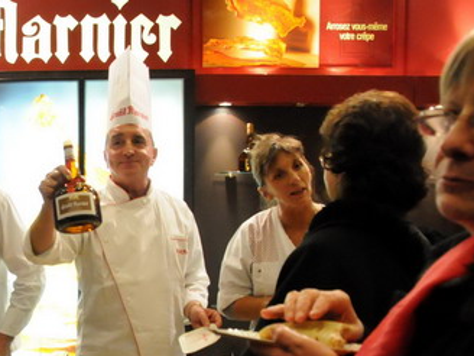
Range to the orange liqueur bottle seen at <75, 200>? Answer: approx. 2330 mm
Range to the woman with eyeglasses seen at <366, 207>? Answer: approx. 1800 mm
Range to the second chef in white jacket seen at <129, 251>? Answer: approx. 2840 mm
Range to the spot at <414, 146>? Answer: approx. 1819 mm
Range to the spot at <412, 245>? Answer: approx. 1799 mm
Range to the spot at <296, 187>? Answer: approx. 2895 mm
